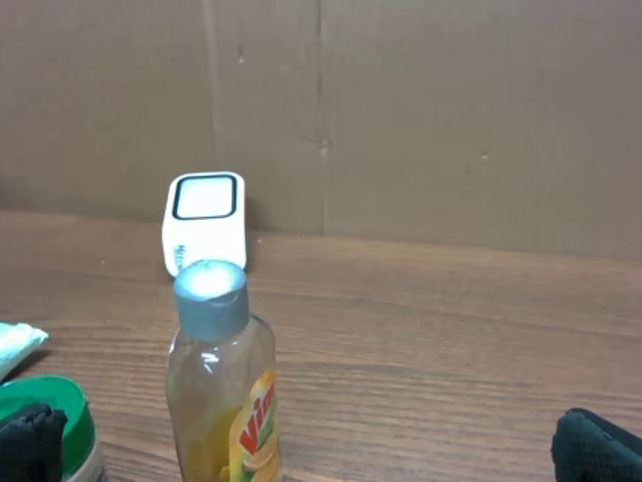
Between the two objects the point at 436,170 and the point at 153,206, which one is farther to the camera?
the point at 153,206

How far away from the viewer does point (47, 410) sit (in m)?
0.09

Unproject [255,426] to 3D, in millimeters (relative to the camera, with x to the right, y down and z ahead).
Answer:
(-30, 85, 223)

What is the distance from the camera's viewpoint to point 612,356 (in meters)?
0.41

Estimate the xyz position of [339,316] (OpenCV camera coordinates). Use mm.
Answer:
(18, 73, 478)

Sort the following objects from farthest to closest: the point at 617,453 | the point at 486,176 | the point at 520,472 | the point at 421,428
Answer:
the point at 486,176
the point at 421,428
the point at 520,472
the point at 617,453

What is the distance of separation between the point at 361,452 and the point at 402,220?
352 millimetres

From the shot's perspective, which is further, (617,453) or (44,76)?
(44,76)

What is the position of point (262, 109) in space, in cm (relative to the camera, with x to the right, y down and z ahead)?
(-7.3, -16.3, 61.6)

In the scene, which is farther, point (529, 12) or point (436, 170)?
point (436, 170)

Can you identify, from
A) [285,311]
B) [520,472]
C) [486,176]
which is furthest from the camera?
[486,176]

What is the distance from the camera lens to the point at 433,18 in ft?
1.71

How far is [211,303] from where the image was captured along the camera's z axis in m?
0.20

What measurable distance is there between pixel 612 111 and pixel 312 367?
405 millimetres

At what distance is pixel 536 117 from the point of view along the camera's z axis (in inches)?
20.93

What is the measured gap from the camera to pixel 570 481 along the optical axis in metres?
0.09

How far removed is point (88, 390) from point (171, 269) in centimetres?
18.1

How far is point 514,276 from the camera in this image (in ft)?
1.79

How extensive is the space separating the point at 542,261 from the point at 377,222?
20.3 cm

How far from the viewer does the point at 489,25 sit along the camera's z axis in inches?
20.03

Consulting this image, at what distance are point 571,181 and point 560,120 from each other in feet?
0.23

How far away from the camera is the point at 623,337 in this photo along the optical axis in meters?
0.44

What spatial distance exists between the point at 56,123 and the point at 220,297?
0.65m
